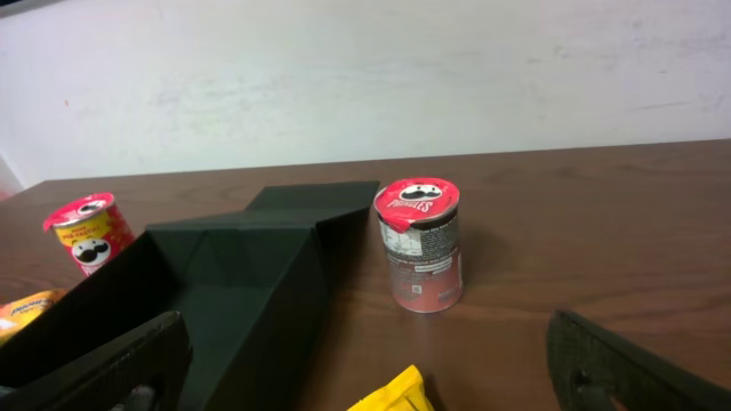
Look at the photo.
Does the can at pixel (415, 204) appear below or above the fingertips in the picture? Above
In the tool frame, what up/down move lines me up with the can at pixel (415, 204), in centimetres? 5.2 centimeters down
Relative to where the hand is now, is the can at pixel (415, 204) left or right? Right
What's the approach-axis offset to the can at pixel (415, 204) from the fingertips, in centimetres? 19.5 centimeters
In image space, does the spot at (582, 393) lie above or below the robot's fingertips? Below
